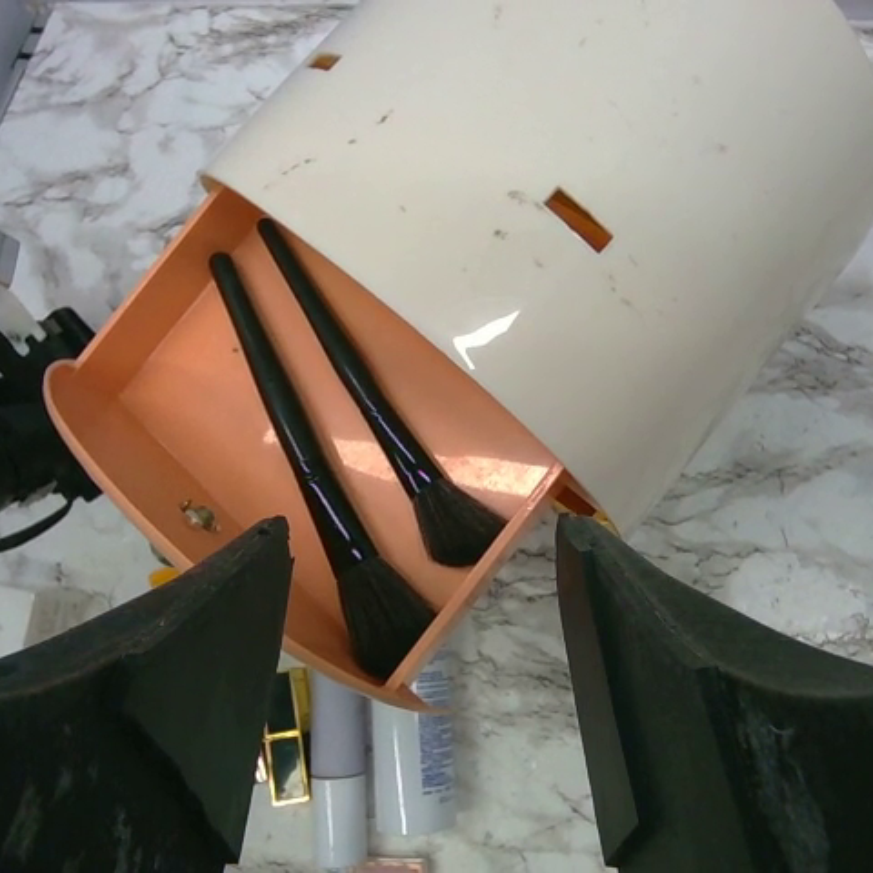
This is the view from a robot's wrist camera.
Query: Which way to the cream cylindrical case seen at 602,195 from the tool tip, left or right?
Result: right
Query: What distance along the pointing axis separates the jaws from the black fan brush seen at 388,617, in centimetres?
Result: 3.1 cm
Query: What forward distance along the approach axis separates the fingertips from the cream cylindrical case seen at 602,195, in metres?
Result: 0.111 m
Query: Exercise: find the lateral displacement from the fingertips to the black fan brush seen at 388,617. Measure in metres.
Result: 0.016 m to the left
